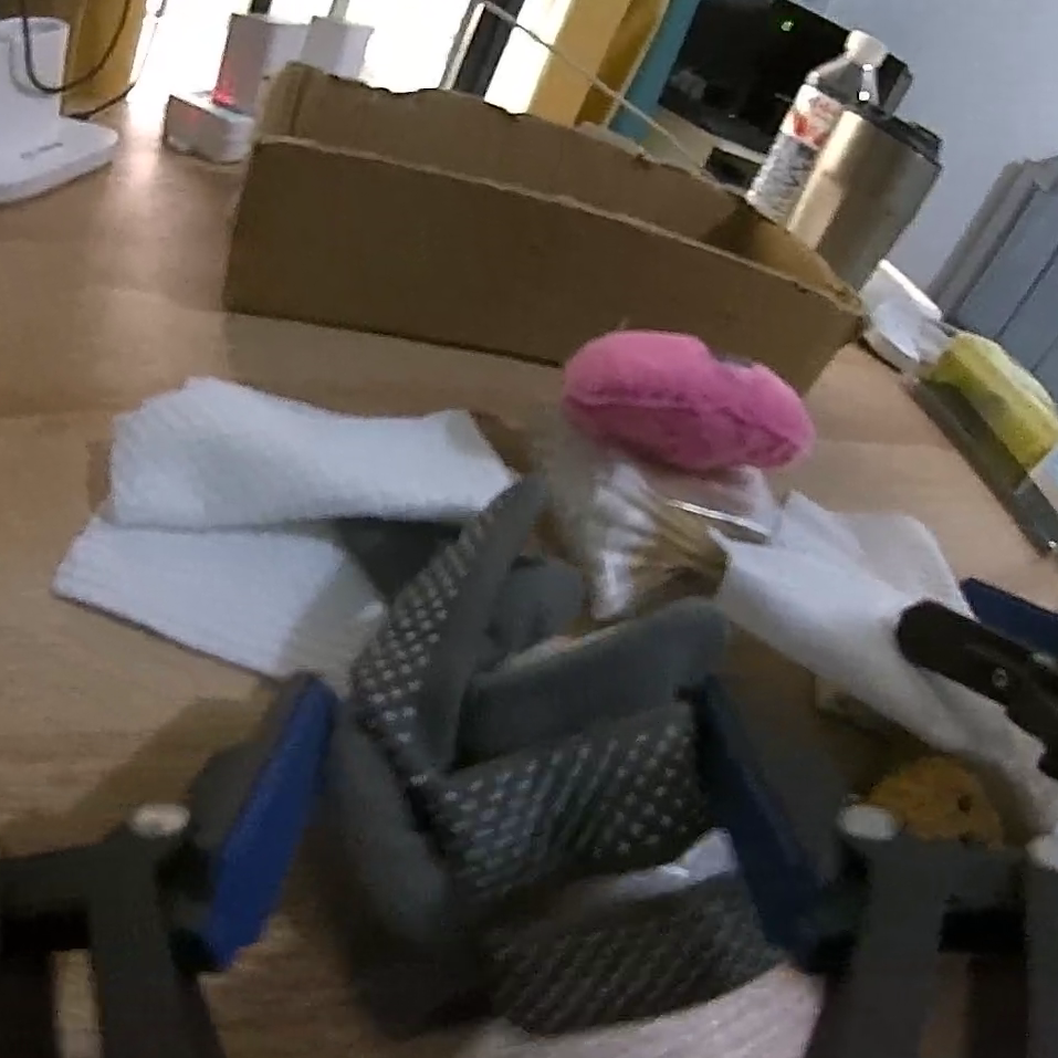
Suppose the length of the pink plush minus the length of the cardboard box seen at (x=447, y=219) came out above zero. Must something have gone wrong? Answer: yes
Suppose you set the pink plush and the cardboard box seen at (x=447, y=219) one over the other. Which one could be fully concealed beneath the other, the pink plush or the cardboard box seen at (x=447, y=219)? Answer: the pink plush
